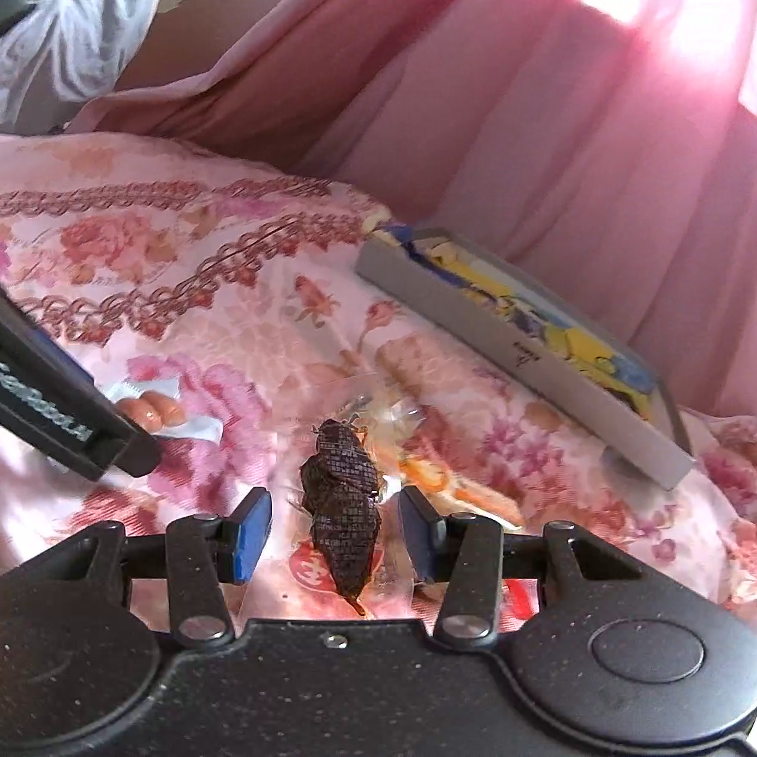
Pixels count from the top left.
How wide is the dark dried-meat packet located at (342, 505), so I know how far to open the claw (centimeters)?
2.2 cm
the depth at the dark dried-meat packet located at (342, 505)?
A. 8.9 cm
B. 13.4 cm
B
